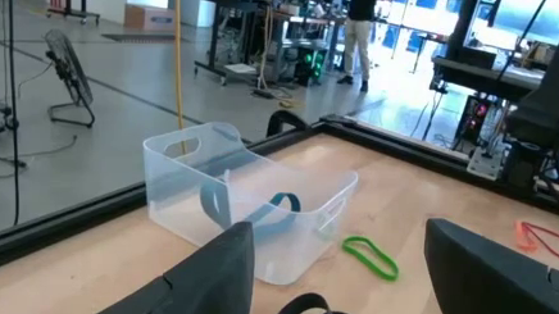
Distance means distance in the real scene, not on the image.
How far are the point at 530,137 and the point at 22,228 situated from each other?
2.274 ft

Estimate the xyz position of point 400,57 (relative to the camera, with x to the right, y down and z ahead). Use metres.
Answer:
(1.327, -1.089, 4.468)

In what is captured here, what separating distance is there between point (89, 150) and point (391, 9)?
11.025 feet

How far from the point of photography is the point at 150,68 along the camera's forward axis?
14.973 ft

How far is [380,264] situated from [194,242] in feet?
0.63

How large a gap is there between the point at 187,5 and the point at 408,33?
2579 millimetres

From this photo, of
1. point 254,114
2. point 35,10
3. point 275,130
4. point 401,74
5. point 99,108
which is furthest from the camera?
point 35,10

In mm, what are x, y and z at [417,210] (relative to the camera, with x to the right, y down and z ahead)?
(191, 75, 564)

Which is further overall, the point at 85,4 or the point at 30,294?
the point at 85,4

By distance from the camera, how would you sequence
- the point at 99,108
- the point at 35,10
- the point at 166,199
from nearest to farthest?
the point at 166,199 → the point at 99,108 → the point at 35,10

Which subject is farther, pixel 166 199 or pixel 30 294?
pixel 166 199

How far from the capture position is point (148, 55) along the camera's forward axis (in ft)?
16.79

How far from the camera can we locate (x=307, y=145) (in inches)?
29.08

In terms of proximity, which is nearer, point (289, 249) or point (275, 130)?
point (289, 249)

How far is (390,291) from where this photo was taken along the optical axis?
1.276ft

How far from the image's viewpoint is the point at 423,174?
0.70 meters

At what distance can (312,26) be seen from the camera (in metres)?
4.75

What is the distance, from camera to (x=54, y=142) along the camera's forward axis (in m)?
2.50

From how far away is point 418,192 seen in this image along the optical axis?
0.63 metres

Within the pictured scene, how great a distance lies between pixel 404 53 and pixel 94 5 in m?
4.15

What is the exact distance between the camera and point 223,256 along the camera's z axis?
83mm

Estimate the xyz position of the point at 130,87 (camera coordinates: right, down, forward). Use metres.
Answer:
(-1.327, -0.618, 3.773)

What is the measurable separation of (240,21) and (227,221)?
479.6 centimetres
